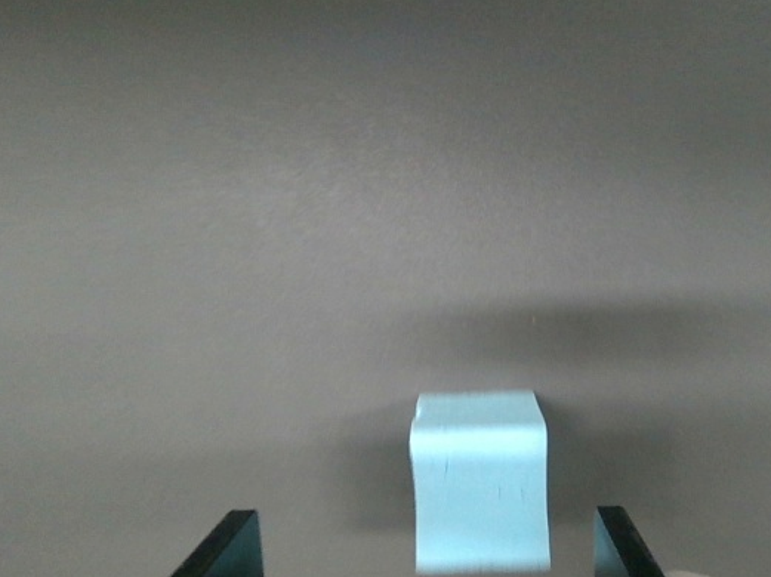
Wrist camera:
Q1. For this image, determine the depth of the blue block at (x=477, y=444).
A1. about 229 mm

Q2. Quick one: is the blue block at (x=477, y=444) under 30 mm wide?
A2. no

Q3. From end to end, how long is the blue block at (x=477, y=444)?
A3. about 81 mm

